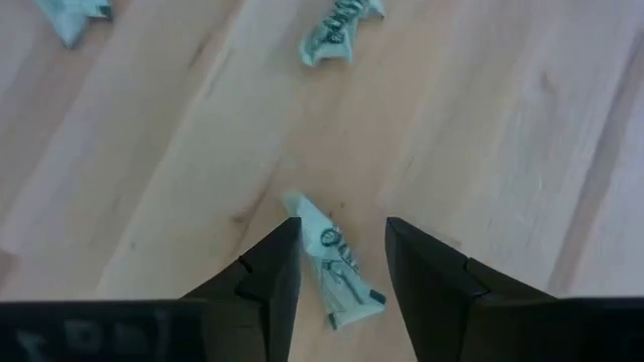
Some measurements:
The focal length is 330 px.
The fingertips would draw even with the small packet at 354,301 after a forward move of 0.3 in.
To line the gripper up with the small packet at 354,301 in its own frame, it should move 0.1 in right and 1.3 in down.
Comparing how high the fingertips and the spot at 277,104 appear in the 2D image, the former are lower.
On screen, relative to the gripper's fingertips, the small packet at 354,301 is lower.
